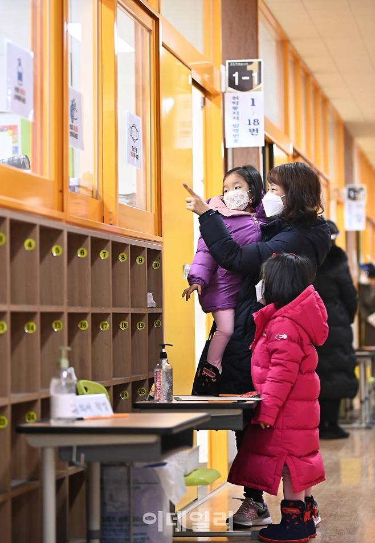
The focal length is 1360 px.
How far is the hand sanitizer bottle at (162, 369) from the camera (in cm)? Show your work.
Edges: (163, 343), (163, 403)
True span ≈ 23.6 cm
Apparent span = 403 - 343 = 60 px
Depth = focal length × true span / apparent span = 1360 × 23.6 / 60 = 534.9 cm
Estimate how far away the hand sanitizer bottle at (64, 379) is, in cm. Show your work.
Edges: (63, 346), (63, 420)
True span ≈ 21.9 cm
Apparent span = 420 - 346 = 74 px
Depth = focal length × true span / apparent span = 1360 × 21.9 / 74 = 402.5 cm
